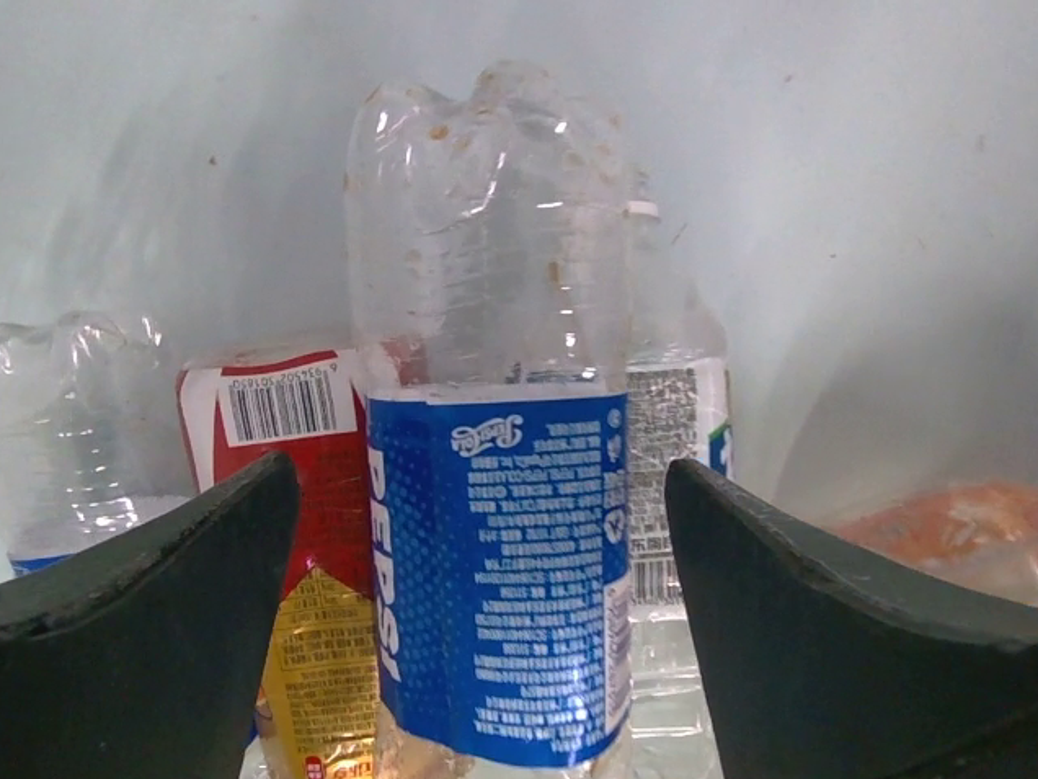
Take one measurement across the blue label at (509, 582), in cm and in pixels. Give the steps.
Real size ~ 5.5 cm
Edge pixels: (378, 585), (629, 580)
Size in pixels = sqrt((629 - 378)**2 + (585 - 580)**2) = 251 px
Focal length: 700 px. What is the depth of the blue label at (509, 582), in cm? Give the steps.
Distance from the camera = focal length * real size / size in pixels = 700 * 5.5 / 251 = 15.3 cm
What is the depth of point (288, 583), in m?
0.183
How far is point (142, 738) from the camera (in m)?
0.088
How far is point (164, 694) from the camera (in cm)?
9.4
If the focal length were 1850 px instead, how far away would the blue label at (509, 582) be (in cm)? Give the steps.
Distance from the camera = focal length * real size / size in pixels = 1850 * 5.5 / 251 = 40.5 cm
